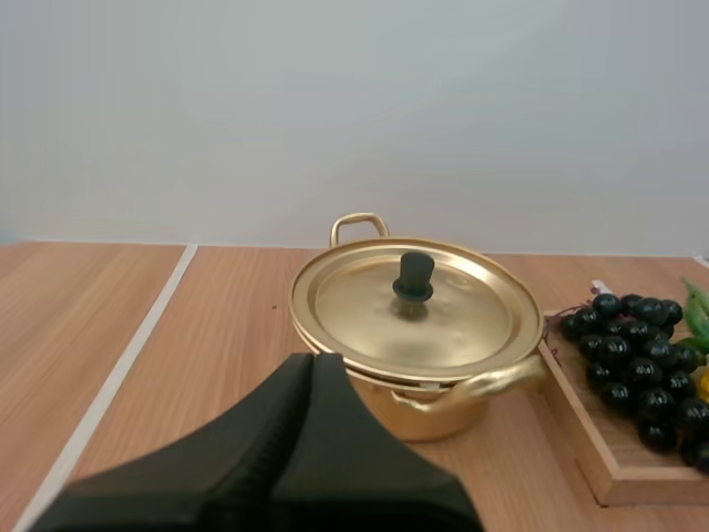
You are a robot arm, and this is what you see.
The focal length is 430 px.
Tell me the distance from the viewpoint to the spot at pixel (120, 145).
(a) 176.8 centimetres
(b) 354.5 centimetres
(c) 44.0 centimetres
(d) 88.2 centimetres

(c) 44.0 centimetres

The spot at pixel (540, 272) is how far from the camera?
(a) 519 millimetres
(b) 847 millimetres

(a) 519 millimetres

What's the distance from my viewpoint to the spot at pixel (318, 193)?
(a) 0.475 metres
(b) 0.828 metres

(a) 0.475 metres

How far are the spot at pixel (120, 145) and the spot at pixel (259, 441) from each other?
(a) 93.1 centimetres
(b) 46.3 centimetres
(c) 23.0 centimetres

(b) 46.3 centimetres

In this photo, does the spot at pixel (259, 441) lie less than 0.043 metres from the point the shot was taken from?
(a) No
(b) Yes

(a) No

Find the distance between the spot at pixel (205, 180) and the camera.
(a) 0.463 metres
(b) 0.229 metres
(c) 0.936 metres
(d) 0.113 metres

(a) 0.463 metres

